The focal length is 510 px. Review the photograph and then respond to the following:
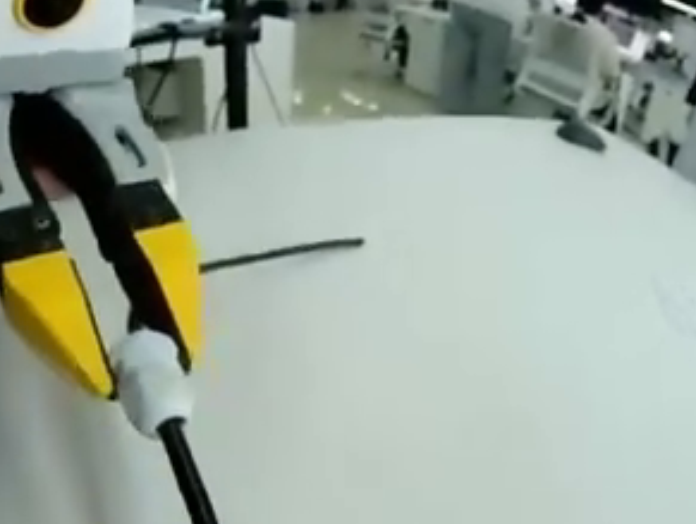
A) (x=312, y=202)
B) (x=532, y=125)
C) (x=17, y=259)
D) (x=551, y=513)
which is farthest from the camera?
(x=532, y=125)

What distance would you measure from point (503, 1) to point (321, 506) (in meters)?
3.61

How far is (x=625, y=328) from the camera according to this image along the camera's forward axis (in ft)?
1.18

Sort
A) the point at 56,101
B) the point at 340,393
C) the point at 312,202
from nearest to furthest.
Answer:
the point at 56,101
the point at 340,393
the point at 312,202

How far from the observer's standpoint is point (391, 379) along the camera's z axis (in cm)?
27.6

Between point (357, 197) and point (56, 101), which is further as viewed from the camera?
point (357, 197)

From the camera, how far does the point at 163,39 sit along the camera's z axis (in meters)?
0.52

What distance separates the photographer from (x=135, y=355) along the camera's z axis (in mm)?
133

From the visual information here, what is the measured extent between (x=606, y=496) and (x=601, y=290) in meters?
0.21

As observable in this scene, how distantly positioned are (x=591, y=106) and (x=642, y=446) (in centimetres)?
284.7

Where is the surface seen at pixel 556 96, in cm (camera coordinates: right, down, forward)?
(122.7, -96.2, 263.8)

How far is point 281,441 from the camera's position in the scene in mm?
228

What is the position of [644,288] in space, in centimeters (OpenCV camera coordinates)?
(28.5, 1.0, 42.3)

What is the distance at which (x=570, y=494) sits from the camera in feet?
0.74

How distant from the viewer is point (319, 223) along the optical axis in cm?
41.6

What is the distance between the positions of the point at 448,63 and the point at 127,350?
3588 mm

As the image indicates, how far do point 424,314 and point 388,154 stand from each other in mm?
295

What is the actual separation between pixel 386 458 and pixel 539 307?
19.1cm

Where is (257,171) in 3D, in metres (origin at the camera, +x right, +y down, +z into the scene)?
(-0.087, -0.092, 0.497)

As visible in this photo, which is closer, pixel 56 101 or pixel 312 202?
pixel 56 101

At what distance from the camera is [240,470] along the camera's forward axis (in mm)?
210

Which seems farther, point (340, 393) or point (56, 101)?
point (340, 393)

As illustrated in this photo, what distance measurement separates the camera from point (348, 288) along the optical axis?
343mm
